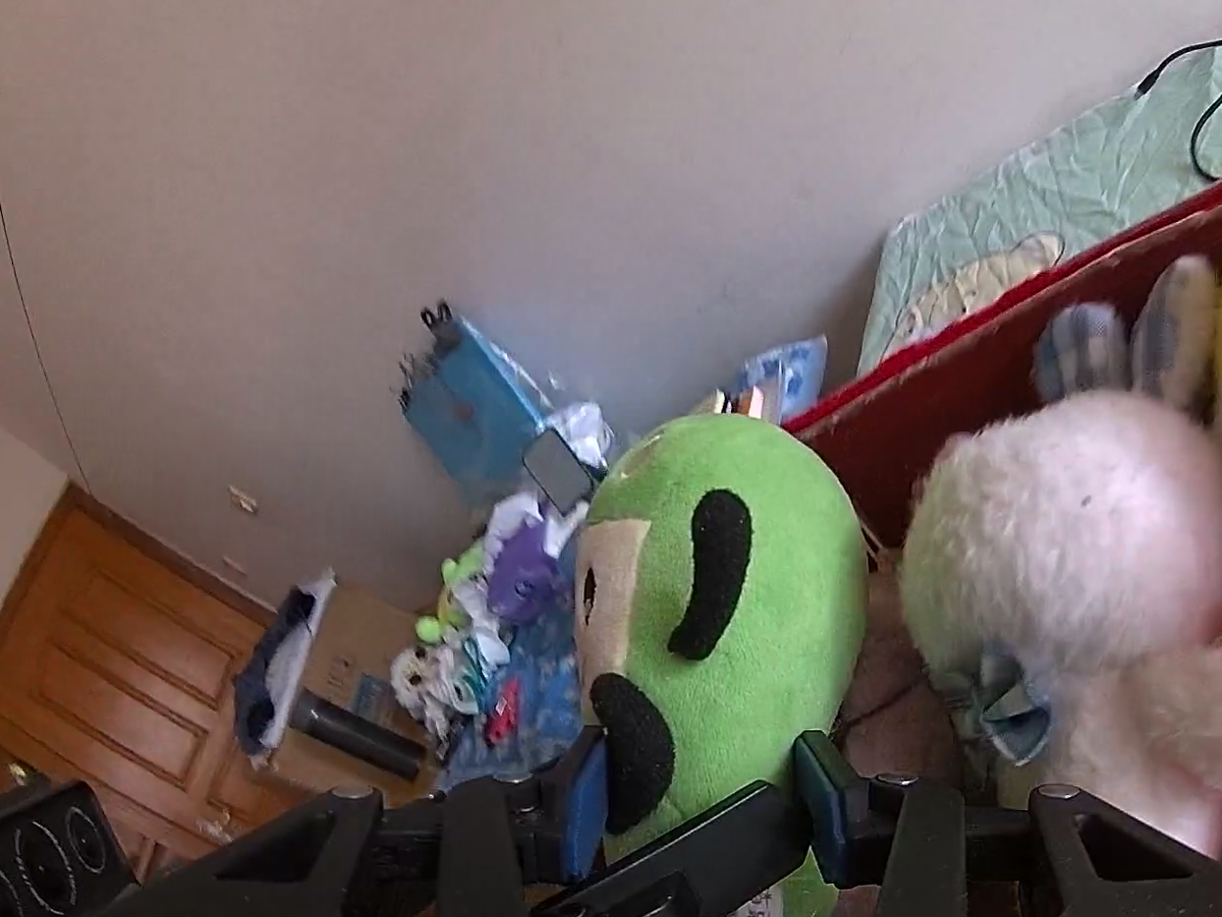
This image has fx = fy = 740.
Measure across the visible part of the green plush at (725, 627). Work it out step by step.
Real span ~ 5.7 cm
Edges: (576, 646), (863, 611)
Span in pixels = sqrt((863 - 576)**2 + (646 - 611)**2) = 289 px
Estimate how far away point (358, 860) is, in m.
0.070
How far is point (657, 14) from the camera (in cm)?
46.2
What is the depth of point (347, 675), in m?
1.099
